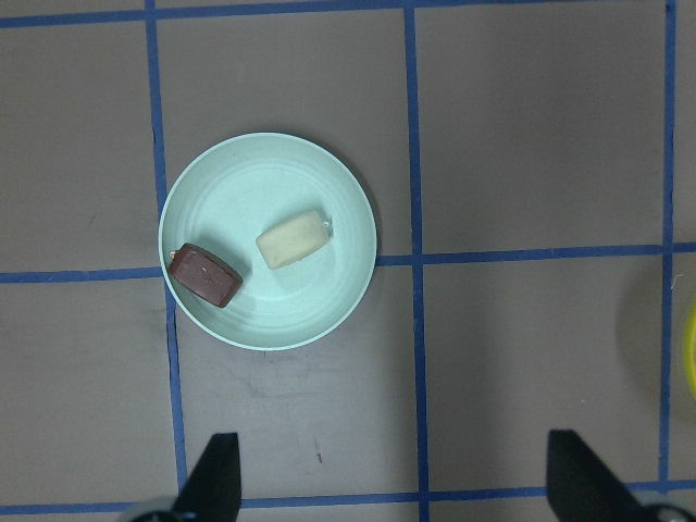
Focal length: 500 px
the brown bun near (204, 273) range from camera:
45 centimeters
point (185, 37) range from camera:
47 centimeters
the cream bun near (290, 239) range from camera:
45 centimeters
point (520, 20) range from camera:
47 centimeters
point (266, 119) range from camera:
48 centimeters
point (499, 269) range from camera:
49 centimeters
